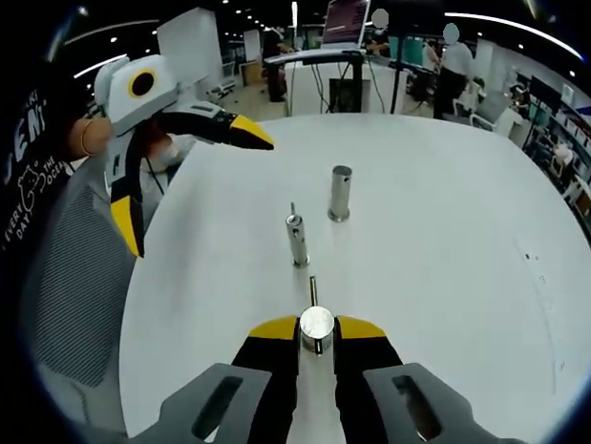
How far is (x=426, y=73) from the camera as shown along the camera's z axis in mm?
2181

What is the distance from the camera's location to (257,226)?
0.787ft

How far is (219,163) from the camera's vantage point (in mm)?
354

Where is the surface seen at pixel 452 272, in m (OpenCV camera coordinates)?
(0.171, 0.055, 0.168)

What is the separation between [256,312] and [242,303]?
0.02 meters

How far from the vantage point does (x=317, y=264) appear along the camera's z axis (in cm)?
19.9

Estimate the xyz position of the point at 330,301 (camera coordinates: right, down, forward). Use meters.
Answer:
(0.032, 0.072, 0.172)

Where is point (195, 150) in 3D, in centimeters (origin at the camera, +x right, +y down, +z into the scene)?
(-24.0, -17.0, 41.7)

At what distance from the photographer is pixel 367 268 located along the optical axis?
0.19m

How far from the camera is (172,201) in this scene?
0.975ft

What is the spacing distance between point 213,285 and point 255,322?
6.2 cm

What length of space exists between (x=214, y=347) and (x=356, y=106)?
0.83m

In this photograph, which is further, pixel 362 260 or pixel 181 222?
pixel 181 222

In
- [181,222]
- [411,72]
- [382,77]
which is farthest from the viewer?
[411,72]

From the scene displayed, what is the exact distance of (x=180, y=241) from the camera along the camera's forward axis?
239 mm

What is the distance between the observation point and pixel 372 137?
14.49 inches

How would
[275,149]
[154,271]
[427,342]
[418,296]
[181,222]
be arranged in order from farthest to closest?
1. [275,149]
2. [181,222]
3. [154,271]
4. [418,296]
5. [427,342]

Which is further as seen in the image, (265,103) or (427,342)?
(265,103)

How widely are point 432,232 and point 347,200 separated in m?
0.12

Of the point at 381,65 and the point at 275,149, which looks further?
the point at 381,65

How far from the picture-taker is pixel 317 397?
0.12m

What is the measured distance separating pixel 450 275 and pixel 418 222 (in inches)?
3.12

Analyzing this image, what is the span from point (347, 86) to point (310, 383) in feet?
7.43
